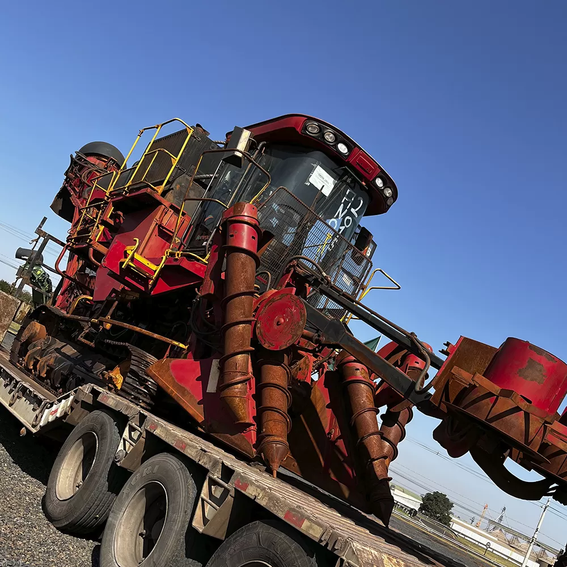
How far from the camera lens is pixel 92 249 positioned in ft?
28.3

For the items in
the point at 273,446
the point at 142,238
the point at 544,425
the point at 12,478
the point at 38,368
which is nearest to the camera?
the point at 544,425

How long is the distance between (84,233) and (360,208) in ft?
15.3

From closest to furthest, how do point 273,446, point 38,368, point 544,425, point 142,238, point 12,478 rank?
point 544,425
point 273,446
point 12,478
point 142,238
point 38,368

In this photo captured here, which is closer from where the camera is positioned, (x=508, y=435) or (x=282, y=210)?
(x=508, y=435)

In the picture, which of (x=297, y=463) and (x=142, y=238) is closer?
(x=297, y=463)

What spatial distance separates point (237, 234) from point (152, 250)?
7.59 ft

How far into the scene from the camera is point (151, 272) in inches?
270

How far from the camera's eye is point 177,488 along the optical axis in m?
4.20

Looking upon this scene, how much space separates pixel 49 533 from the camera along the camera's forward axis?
4.96 meters

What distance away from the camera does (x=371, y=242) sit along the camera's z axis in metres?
8.79

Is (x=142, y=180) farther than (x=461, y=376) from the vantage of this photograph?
Yes

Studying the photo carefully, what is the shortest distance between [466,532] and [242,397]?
137ft

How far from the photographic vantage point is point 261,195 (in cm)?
712

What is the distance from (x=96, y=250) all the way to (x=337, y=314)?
403 centimetres

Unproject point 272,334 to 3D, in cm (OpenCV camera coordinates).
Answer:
(-10, 47, 491)

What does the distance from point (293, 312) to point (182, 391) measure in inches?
56.3

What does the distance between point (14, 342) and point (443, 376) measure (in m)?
9.52

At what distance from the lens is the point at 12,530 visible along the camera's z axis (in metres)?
4.59

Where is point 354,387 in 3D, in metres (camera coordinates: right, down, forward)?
(0.68, 0.99, 5.12)

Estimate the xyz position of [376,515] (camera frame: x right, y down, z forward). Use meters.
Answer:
(0.86, 2.13, 4.93)

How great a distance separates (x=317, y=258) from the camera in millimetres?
6945

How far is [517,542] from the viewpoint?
53188mm
